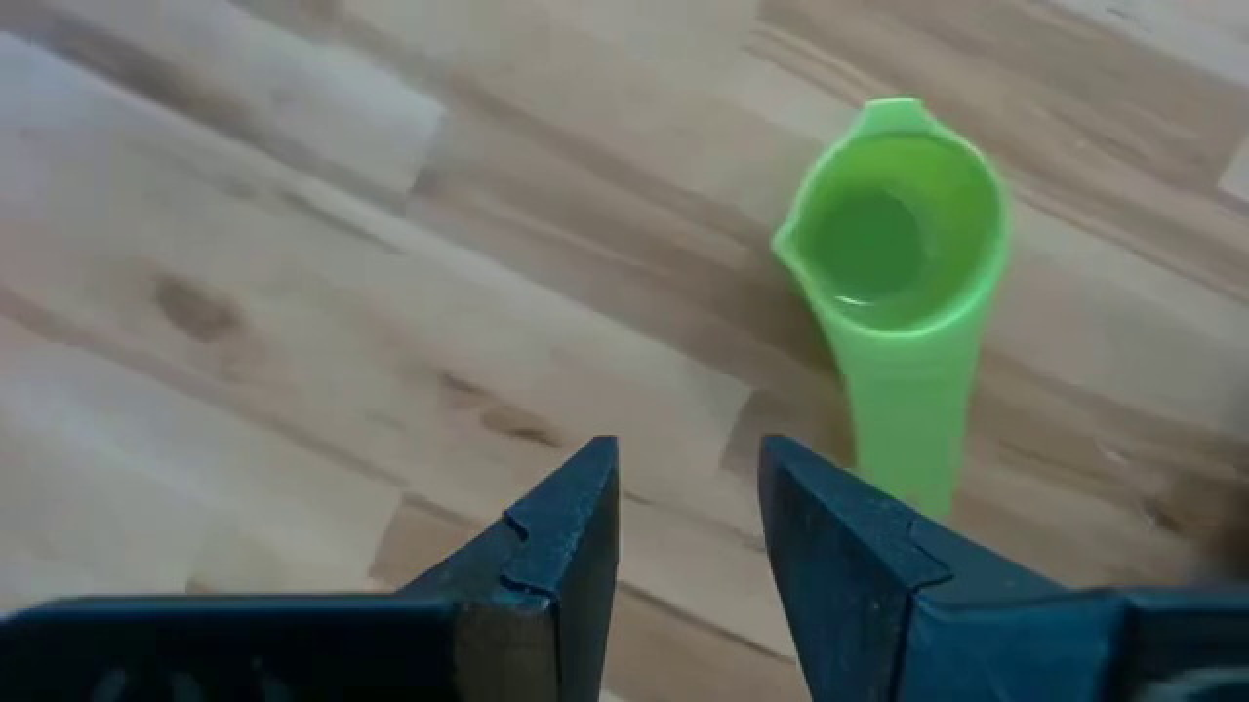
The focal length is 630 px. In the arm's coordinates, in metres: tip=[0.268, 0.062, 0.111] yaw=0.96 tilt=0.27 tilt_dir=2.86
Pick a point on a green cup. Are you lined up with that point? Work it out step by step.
Green cup: pixel (896, 275)
Spot straight below the gripper: (696, 369)
Offset right in the picture ≈ 0.070 m
Offset up in the picture ≈ 0.034 m
Picture right, in the arm's axes = (cos(yaw), sin(yaw)) = (cos(0.96), sin(0.96)) = (0.574, 0.819)
Picture up, in the arm's axes = (-sin(yaw), cos(yaw)) = (-0.819, 0.574)
Move = offset right × picture right + offset up × picture up = 0.070 × (0.574, 0.819) + 0.034 × (-0.819, 0.574) = (0.012, 0.077) m
New position = tip + move = (0.268, 0.062) + (0.012, 0.077) = (0.280, 0.139) m
Length of the move = √(0.012² + 0.077²) = 0.078 m
Lined up (within 0.02 m)? 0.078 ≥ 0.02, so no
